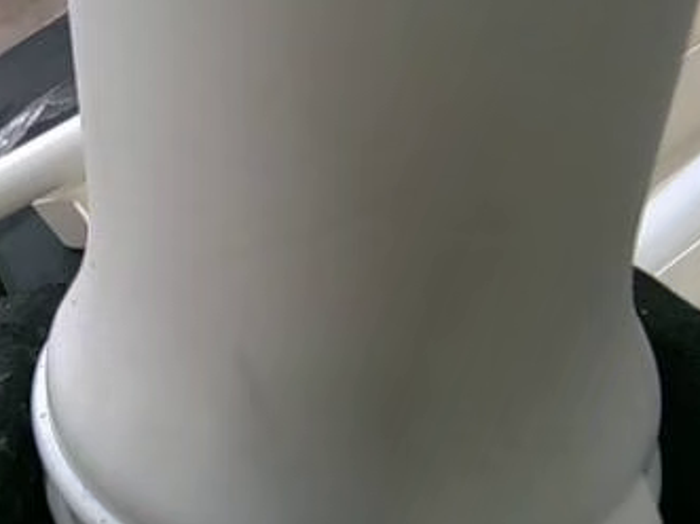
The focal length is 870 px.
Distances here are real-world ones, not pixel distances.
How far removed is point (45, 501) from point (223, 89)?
3.5 cm

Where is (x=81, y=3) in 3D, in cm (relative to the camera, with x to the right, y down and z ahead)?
(-1.9, -1.9, 6.0)

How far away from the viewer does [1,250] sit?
422 millimetres

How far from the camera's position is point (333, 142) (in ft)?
0.178

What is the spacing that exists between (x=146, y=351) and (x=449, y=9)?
0.029 metres

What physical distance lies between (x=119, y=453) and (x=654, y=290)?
5.1 cm

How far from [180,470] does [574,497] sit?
2.7 cm

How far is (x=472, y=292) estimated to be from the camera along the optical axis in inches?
2.34

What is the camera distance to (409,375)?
5.8 cm

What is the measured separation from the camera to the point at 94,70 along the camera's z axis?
60mm

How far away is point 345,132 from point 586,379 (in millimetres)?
25

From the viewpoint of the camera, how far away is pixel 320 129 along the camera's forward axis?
5.4cm

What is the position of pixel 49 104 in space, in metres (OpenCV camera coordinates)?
(-0.202, -0.106, 0.556)

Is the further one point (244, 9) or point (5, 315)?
point (5, 315)

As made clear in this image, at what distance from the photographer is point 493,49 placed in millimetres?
53

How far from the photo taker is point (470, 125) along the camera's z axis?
0.055 m

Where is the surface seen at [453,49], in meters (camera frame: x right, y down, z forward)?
(0.006, -0.013, 0.052)

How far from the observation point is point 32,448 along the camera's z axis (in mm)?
65

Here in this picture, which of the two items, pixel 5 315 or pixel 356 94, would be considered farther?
pixel 5 315

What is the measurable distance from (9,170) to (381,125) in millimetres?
301
